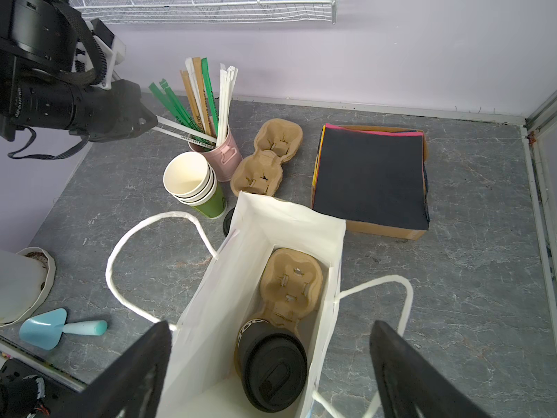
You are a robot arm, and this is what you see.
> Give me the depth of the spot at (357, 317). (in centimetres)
The spot at (357, 317) sits about 43.2 centimetres away.
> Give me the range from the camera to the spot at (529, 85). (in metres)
It's 0.501 metres away.
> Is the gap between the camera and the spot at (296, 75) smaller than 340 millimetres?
no
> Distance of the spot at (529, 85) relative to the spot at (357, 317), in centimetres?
That's roughly 57.4 centimetres.
